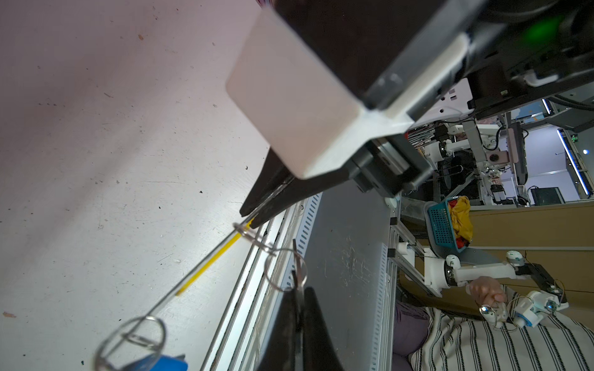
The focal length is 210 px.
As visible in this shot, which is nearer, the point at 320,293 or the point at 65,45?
the point at 65,45

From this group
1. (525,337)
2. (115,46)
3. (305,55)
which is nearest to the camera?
(305,55)

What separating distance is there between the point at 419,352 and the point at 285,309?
1000 mm

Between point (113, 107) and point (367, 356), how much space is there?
737mm

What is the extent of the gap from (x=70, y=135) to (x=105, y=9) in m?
0.189

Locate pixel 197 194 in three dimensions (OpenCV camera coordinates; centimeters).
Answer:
(-16.3, 1.4, 34.8)

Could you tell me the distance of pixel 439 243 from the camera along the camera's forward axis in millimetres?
1113

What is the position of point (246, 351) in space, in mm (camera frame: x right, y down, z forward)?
(-83, 257, 355)

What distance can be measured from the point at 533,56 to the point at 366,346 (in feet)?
2.156

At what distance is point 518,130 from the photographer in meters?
0.514

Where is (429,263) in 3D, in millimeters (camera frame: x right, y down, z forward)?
(560, 309, 895)

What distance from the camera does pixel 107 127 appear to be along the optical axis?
28.4cm

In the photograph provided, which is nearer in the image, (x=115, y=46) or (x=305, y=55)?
(x=305, y=55)

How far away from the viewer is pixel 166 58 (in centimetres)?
35.2

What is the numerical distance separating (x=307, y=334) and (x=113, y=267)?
0.307m

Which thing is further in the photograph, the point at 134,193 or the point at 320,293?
the point at 320,293

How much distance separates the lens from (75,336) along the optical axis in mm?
236

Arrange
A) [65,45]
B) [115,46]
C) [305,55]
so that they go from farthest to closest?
[115,46]
[65,45]
[305,55]

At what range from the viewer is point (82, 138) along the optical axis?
26.6cm

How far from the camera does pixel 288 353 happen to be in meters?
0.062

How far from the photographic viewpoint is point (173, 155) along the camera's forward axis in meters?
0.334

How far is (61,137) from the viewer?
9.98 inches

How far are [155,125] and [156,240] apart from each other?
0.161 meters
